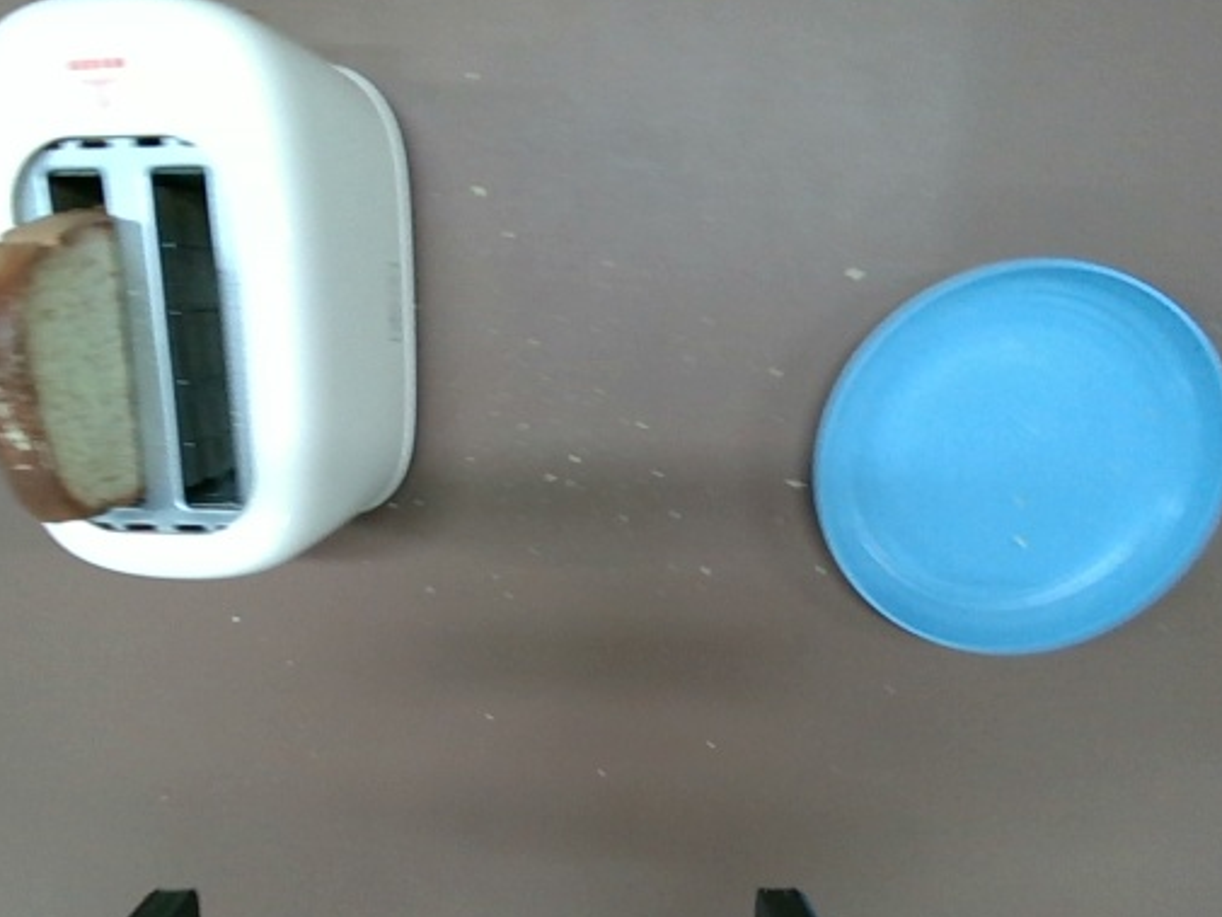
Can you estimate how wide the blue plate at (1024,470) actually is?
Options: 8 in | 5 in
8 in

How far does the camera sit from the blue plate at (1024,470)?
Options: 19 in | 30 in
19 in

